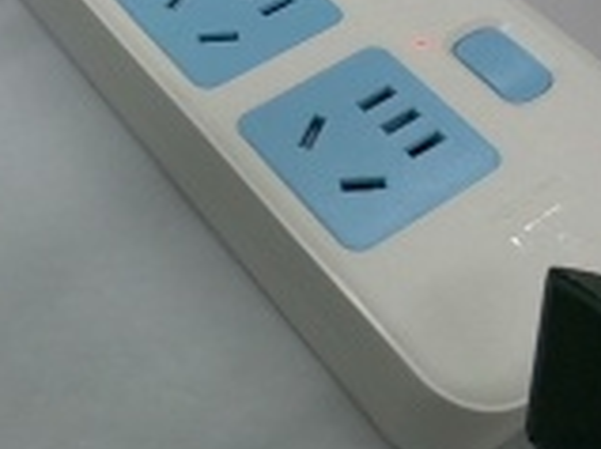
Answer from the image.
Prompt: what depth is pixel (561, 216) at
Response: 14.6 centimeters from the camera.

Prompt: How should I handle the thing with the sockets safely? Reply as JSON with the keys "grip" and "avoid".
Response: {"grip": "hold the outer casing by its sides", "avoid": "putting anything metal or wet into the slots"}

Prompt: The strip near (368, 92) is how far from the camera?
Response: I'd say 15.4 centimeters.

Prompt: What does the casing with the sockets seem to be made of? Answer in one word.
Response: Plastic

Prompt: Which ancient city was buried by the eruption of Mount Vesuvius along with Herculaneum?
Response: Pompeii

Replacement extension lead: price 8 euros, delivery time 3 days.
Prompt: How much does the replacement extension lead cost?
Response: The replacement extension lead costs 8 euros.

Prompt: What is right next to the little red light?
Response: A blue switch

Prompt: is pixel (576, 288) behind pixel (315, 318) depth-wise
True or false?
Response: false

